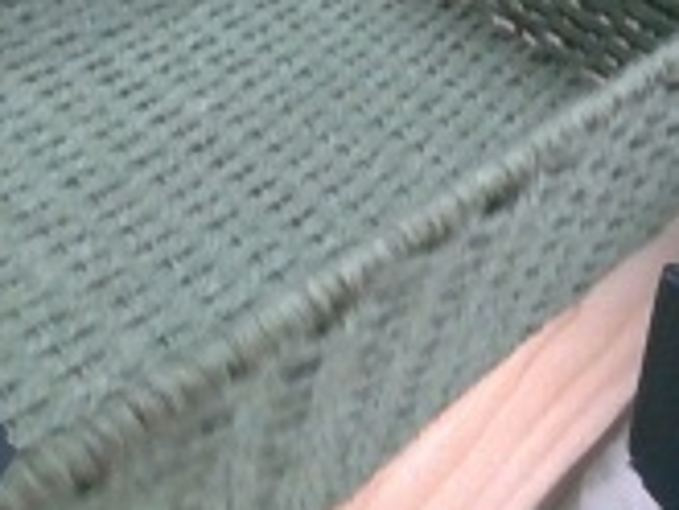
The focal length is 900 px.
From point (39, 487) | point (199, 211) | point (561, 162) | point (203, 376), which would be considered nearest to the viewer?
point (39, 487)

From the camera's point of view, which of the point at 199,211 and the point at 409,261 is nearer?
the point at 409,261

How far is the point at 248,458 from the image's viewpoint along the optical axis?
6.21 inches

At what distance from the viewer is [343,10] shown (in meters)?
0.436

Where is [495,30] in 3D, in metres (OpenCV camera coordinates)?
(0.074, -0.108, 0.450)

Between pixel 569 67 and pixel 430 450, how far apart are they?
24.0 centimetres

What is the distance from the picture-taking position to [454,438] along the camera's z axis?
0.888 feet

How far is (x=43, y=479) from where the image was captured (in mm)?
90

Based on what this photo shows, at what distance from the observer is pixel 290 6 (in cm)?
42.8

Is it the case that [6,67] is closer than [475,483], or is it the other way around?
[475,483]

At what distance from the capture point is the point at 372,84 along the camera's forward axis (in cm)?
39.6

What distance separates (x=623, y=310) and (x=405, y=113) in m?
0.122

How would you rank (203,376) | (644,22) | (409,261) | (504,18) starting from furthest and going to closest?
(504,18) → (644,22) → (409,261) → (203,376)

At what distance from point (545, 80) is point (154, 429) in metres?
0.346

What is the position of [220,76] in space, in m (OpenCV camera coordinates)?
(-0.051, -0.075, 0.374)

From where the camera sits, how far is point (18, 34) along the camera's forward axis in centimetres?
36.4

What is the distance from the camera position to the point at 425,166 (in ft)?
1.192

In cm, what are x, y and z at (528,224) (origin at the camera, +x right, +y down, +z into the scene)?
(4.1, -0.7, 20.2)

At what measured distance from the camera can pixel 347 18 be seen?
43.1 centimetres

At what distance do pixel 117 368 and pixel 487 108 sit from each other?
216 mm

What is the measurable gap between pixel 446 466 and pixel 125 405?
0.164m

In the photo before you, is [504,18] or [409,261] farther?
[504,18]

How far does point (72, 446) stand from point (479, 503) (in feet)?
0.597
